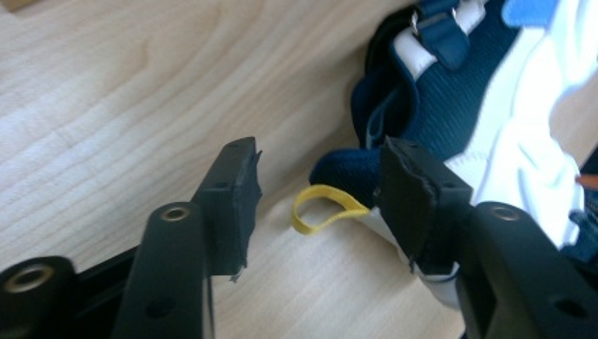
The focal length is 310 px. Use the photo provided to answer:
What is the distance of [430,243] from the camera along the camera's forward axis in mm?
79

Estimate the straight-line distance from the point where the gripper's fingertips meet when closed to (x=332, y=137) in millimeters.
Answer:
90

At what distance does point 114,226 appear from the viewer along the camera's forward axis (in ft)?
0.506

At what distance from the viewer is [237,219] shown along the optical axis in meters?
0.080

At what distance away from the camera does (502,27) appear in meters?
0.135

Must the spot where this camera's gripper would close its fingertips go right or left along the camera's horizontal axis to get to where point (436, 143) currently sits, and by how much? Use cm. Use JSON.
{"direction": "right", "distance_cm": 5.2}

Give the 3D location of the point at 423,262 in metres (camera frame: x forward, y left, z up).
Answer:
(0.082, -0.033, -0.025)

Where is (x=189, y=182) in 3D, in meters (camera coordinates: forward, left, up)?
(0.167, 0.060, -0.007)

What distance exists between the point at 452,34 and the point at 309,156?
3.80 inches

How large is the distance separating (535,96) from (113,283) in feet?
0.568

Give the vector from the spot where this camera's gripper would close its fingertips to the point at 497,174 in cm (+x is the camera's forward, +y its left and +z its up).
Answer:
(1.2, -7.3, -0.6)

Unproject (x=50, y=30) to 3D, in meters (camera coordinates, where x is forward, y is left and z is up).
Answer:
(0.162, 0.133, 0.074)

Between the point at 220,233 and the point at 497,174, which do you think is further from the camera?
the point at 497,174

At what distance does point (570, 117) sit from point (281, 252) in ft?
0.885

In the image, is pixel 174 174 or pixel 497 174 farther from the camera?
pixel 174 174

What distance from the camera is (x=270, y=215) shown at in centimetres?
17.6

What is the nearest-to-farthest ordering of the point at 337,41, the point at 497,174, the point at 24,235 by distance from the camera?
the point at 497,174 < the point at 24,235 < the point at 337,41

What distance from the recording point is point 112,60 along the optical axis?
6.62 inches

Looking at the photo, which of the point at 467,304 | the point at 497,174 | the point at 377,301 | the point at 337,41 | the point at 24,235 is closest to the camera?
the point at 467,304

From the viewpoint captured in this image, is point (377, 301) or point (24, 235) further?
point (377, 301)

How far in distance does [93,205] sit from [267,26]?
0.145m

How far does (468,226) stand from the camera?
0.243 feet

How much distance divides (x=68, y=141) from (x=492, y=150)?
0.664ft

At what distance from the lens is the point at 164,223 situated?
70mm

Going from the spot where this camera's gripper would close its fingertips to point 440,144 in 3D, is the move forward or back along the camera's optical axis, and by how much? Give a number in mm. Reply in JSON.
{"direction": "forward", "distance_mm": 18}

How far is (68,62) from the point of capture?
0.531 ft

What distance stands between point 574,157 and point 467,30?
0.196 metres
